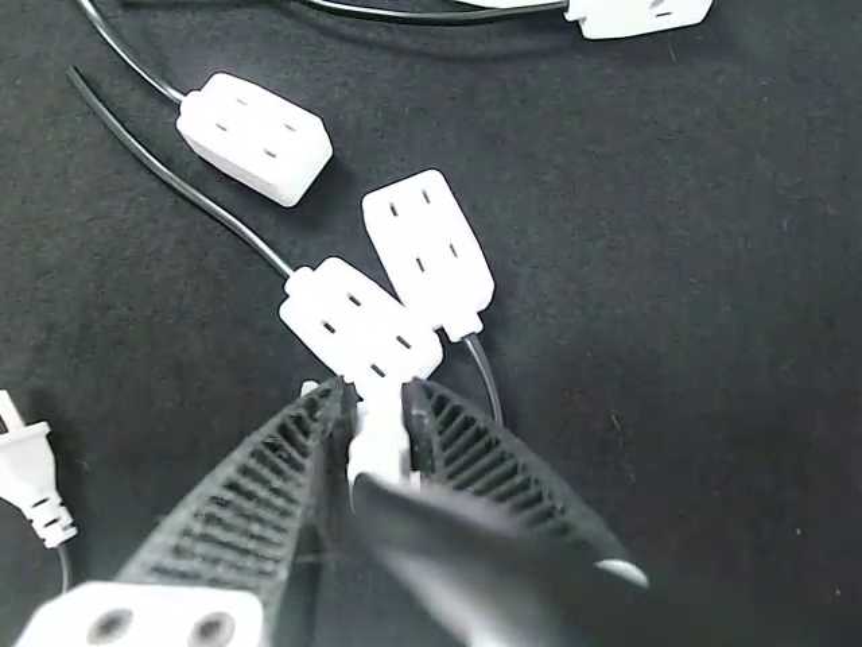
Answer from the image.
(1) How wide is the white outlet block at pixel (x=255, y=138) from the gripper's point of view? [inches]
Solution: Roughly 1.3 inches.
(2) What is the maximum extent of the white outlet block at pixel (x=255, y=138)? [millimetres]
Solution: 55 millimetres or so.
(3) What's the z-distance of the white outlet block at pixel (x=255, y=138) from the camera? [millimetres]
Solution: 207 millimetres, roughly.
